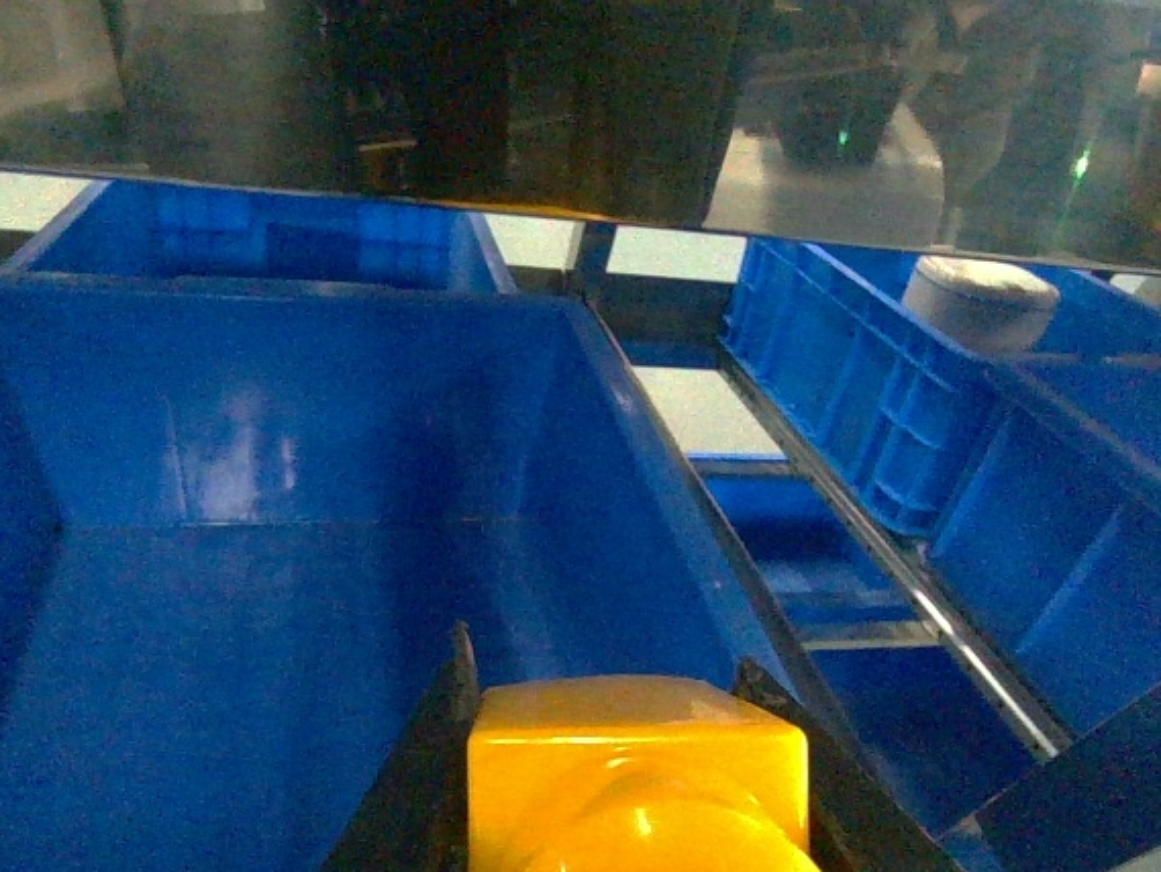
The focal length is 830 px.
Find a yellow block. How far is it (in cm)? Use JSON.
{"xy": [641, 838], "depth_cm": 6.4}
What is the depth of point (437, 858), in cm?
6.8
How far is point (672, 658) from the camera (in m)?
0.35
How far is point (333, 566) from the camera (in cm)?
54.3
